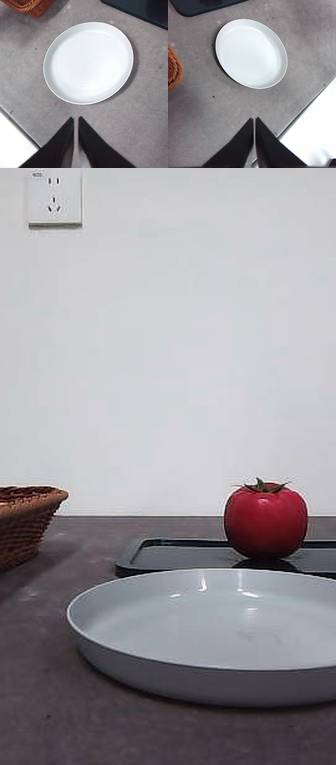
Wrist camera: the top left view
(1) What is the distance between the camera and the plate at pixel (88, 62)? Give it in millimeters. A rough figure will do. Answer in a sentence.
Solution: Along the camera's viewing axis, the plate at pixel (88, 62) is 364 millimetres out.
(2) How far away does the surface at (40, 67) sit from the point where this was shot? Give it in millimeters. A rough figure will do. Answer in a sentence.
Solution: From where the picture was taken, the surface at (40, 67) is about 393 millimetres away.
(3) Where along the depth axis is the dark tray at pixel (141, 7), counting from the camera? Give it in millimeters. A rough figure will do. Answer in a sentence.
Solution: The distance from the camera to the dark tray at pixel (141, 7) comes out to 378 millimetres.
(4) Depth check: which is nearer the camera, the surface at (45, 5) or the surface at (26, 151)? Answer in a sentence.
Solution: Measured from the camera, the closer of the surface at (45, 5) and the surface at (26, 151) is the surface at (26, 151).
